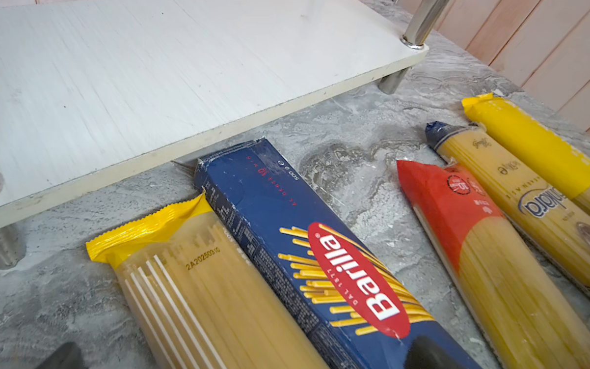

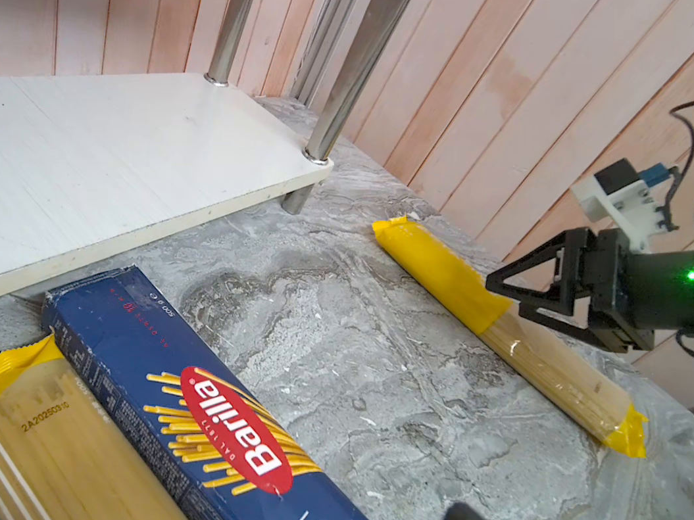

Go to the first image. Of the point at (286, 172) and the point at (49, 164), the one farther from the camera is the point at (286, 172).
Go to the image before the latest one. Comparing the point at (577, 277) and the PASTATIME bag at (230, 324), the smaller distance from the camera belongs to the PASTATIME bag at (230, 324).
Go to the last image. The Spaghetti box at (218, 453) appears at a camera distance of 22.3 centimetres.
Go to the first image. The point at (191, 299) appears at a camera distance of 19.1 centimetres.
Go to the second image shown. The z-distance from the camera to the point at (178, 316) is 27.5 centimetres.
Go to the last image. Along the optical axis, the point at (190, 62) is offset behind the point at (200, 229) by 22.5 centimetres.
